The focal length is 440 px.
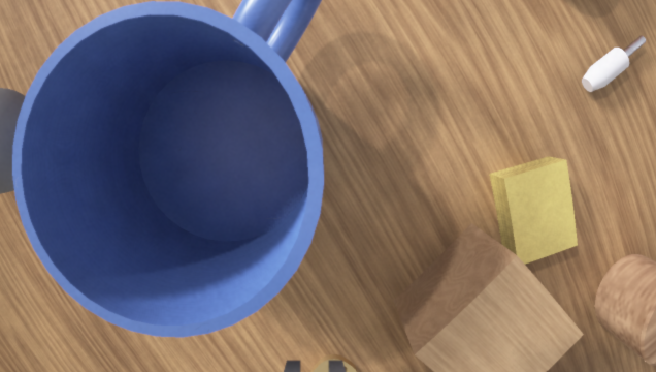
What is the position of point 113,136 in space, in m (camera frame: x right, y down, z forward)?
(-0.072, -0.017, 0.135)

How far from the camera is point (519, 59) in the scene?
0.160 metres

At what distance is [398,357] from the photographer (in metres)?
0.177

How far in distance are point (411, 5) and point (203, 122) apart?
0.297 ft

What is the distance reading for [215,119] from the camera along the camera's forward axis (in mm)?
158

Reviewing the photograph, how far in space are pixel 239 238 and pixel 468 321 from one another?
0.089m

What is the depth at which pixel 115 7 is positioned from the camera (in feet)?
0.506

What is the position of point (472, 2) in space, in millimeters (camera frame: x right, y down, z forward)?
(58, -72, 157)

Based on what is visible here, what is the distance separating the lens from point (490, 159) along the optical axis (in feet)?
0.543

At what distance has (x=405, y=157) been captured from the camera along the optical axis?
165 millimetres

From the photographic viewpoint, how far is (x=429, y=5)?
157 mm

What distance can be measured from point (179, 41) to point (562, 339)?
154mm

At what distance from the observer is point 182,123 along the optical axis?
0.518ft

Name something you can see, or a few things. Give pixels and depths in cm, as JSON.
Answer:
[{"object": "mug", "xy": [177, 155], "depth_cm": 16.0}, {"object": "plug", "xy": [610, 65], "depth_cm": 15.1}, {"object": "cylinder", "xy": [650, 308], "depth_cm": 13.6}, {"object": "block", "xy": [484, 321], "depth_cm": 12.8}]

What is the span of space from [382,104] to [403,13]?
3.6 centimetres
